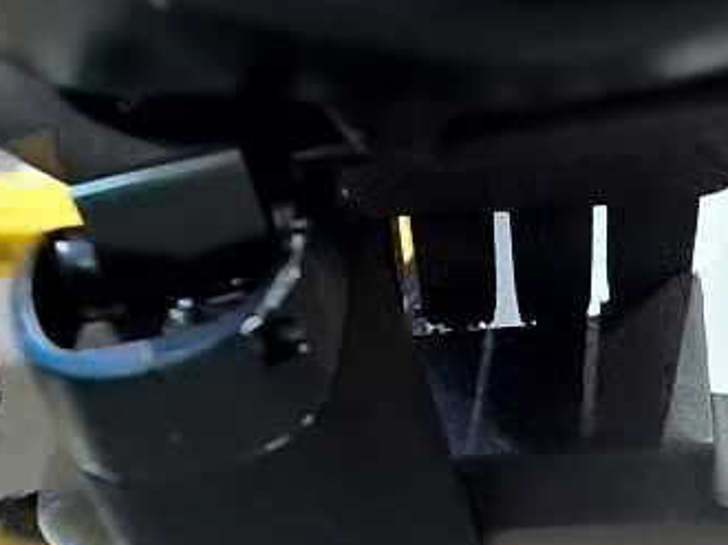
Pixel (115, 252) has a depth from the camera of 7.0 cm.
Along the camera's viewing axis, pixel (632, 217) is 9.9 cm out.
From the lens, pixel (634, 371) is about 9.2 cm away.
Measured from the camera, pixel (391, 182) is 8.0 cm away.
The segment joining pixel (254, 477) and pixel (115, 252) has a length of 2.5 cm.
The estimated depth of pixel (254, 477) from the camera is 6.3 cm.
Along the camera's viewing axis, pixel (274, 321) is 6.1 cm out.
